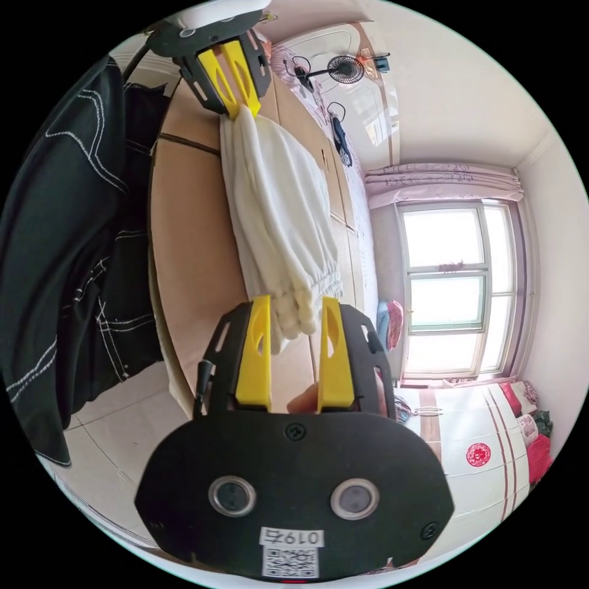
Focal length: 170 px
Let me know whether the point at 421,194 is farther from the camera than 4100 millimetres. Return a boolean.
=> false
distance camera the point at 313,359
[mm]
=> 523
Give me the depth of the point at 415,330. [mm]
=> 3112
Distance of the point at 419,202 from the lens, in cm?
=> 257.7
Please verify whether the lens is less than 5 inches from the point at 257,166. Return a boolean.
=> false
